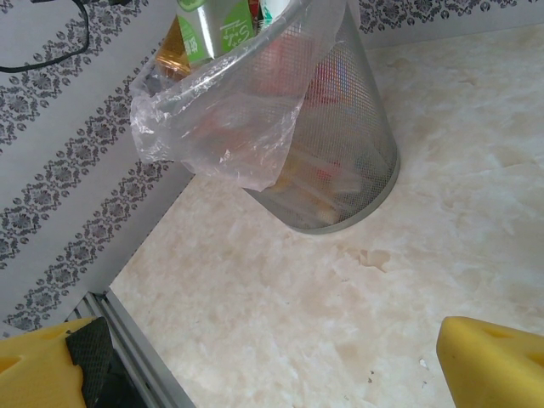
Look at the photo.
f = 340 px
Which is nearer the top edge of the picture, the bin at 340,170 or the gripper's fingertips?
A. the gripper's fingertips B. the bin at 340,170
B
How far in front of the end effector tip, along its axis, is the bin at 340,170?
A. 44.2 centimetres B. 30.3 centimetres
B
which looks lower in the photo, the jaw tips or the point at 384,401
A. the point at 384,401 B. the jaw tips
A
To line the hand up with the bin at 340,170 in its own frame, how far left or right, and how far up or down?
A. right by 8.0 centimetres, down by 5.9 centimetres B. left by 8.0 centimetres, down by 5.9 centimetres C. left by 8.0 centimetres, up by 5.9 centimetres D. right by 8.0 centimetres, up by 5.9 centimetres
A
